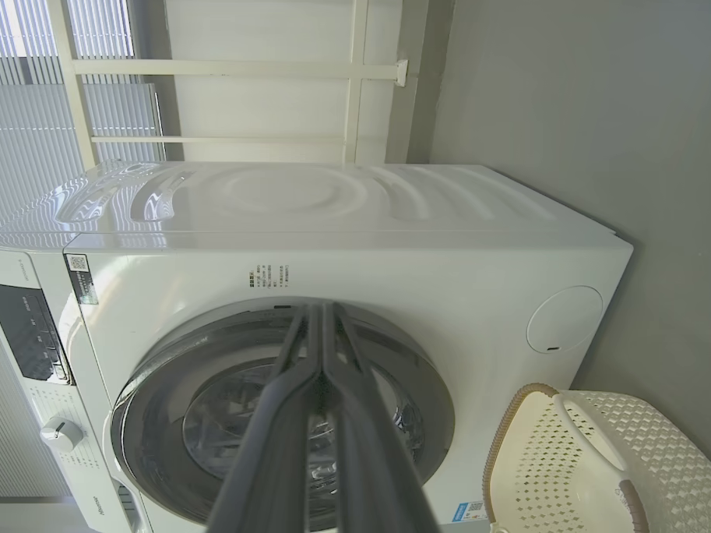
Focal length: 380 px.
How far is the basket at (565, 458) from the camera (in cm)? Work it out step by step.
Real size ≈ 25.2 cm
Edge pixels: (488, 458), (706, 458)
Size in the image = 706 - 488 = 218 px
Distance = focal length · real size / size in the image = 380 · 25.2 / 218 = 43.9 cm
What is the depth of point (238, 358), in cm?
46.4
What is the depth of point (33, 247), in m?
0.426
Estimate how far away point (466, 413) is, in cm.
55.4
